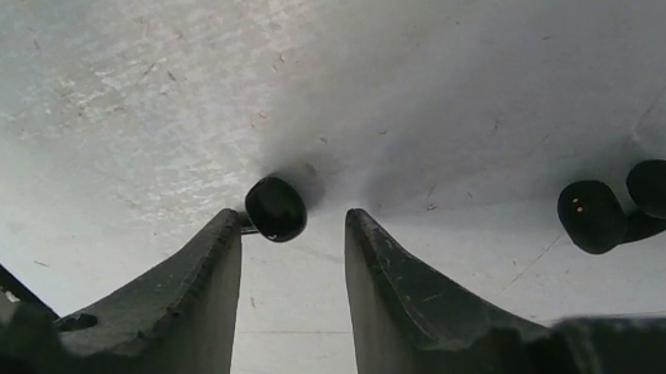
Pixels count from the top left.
Side to side, the width of the small black earbud is about 0.6 inches.
